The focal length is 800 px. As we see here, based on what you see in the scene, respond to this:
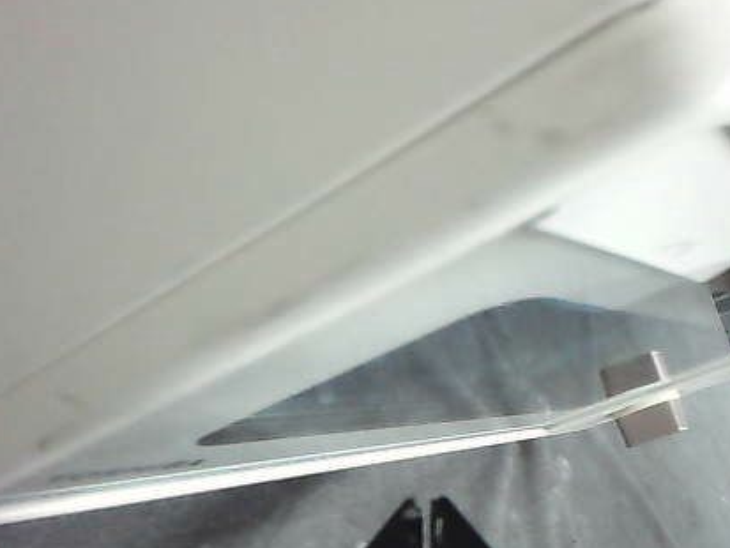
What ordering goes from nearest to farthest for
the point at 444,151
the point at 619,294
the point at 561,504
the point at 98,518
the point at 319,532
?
the point at 444,151 → the point at 619,294 → the point at 98,518 → the point at 319,532 → the point at 561,504

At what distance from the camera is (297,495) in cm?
29.9

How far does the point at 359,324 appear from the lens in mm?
113

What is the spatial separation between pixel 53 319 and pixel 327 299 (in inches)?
2.19

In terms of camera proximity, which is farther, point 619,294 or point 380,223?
point 619,294

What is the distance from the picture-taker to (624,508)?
0.526m

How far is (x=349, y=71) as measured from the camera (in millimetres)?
101

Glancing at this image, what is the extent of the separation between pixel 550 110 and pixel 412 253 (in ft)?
0.074

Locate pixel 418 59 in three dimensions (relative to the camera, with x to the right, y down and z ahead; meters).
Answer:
(0.006, -0.025, 0.095)

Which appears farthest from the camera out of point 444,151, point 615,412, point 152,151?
point 615,412

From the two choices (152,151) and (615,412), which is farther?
(615,412)

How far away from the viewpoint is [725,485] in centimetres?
72.7

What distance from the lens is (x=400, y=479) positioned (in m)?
0.353

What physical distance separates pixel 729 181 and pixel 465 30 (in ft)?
0.125

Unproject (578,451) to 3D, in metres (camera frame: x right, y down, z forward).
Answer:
(0.139, 0.116, 0.508)

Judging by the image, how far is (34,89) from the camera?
0.465ft

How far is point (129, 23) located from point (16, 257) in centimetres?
4.4

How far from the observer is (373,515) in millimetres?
329

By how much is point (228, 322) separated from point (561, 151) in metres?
0.051

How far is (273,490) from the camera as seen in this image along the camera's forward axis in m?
0.291

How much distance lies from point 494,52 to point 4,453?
0.350ft

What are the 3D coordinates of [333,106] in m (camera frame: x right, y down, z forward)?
(-0.004, -0.021, 0.102)

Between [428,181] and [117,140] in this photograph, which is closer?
[428,181]
